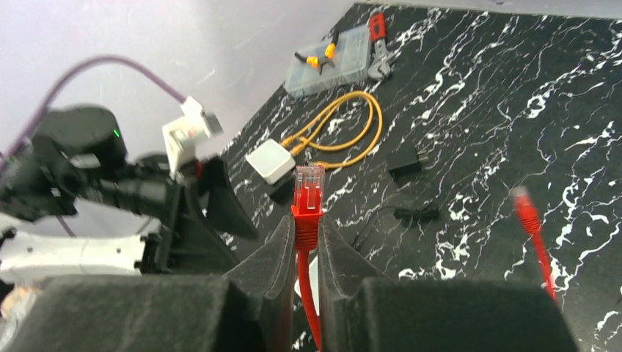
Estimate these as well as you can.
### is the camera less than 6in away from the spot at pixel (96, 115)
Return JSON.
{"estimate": false}

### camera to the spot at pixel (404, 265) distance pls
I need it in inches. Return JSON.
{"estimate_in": 17.6}

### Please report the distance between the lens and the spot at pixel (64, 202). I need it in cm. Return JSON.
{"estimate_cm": 34.1}

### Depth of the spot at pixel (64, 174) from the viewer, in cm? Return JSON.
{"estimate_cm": 31.9}

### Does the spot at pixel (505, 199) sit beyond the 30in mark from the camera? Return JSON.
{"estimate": false}

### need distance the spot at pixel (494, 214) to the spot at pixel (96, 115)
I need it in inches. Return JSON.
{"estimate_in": 18.9}

